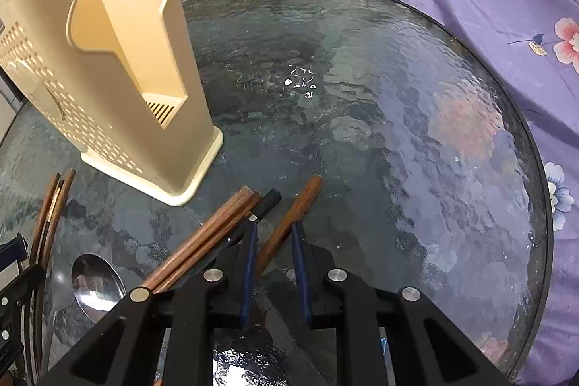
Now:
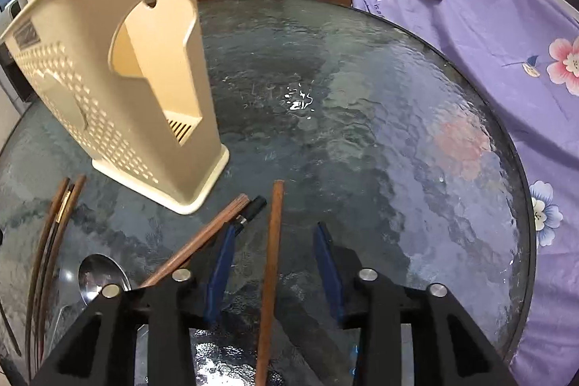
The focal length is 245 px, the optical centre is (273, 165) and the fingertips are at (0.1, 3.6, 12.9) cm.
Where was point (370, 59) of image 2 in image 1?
[373, 33]
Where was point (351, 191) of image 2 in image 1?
[359, 172]
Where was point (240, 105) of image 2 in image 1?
[234, 85]
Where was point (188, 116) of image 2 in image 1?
[171, 97]
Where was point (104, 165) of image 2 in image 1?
[91, 157]
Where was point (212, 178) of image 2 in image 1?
[204, 164]
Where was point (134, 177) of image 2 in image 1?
[120, 167]
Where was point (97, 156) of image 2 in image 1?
[84, 148]
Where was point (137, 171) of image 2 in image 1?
[120, 160]
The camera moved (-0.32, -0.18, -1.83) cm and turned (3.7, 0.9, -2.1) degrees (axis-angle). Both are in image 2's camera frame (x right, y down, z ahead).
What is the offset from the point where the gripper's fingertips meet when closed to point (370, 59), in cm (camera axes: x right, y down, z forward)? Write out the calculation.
Match in image 1: (373, 33)
Lens distortion: too large to triangulate
Estimated depth ≈ 27.4 cm
Right of the camera ≈ 12.4 cm
Down from the camera ≈ -13.5 cm
Offset = (right, down, depth) − fingertips = (12.4, -13.5, 27.4) − (0.1, 3.6, 12.9) = (12.3, -17.1, 14.5) cm
Would closing now pinch that exact spot? no
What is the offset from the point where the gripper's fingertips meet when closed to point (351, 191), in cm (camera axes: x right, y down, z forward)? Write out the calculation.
Match in image 1: (359, 172)
Lens distortion: small
Without the rotation = (359, 172) rotated by (-3.7, -0.9, 2.1) degrees = (354, 191)
Parallax in x = 354 − 351 = 3 px, too small to triangulate
Estimated depth ≈ 16.9 cm
Right of the camera ≈ 5.6 cm
Down from the camera ≈ 1.8 cm
Offset = (right, down, depth) − fingertips = (5.6, 1.8, 16.9) − (0.1, 3.6, 12.9) = (5.5, -1.8, 4.0) cm
Would closing now pinch that exact spot? no
